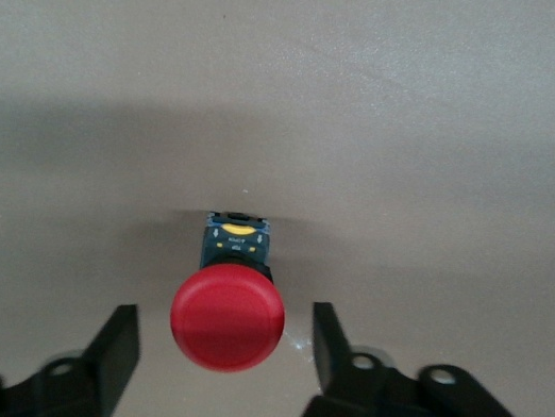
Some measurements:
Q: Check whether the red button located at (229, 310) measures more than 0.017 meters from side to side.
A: yes
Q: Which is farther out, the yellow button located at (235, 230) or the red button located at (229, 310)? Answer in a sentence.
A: For the yellow button located at (235, 230) versus the red button located at (229, 310), the deeper object is the yellow button.
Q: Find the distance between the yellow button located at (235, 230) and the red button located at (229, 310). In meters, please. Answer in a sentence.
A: distance from the yellow button located at (235, 230) to the red button located at (229, 310) is roughly 0.043 meters
